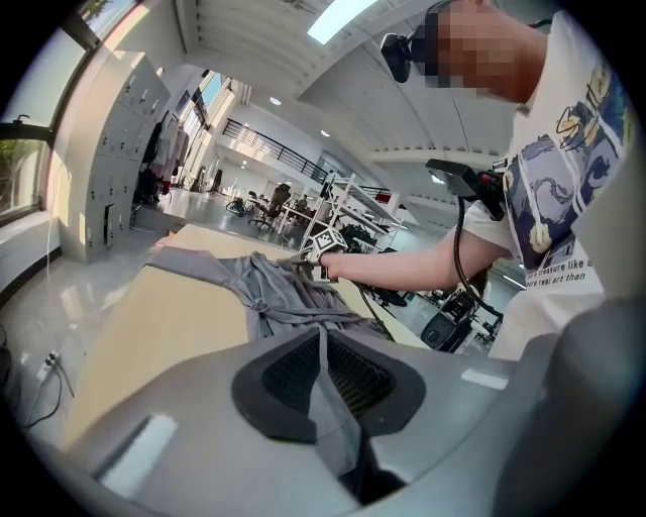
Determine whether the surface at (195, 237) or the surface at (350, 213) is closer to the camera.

the surface at (195, 237)

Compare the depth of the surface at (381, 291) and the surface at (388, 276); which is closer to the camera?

the surface at (388, 276)

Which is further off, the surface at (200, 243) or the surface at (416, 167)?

the surface at (416, 167)

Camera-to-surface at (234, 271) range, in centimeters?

48.5 centimeters

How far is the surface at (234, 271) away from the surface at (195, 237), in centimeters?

31.5 centimeters

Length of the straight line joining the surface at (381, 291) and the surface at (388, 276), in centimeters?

232.6 centimeters

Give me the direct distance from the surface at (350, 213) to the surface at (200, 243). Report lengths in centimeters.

257.7 centimeters

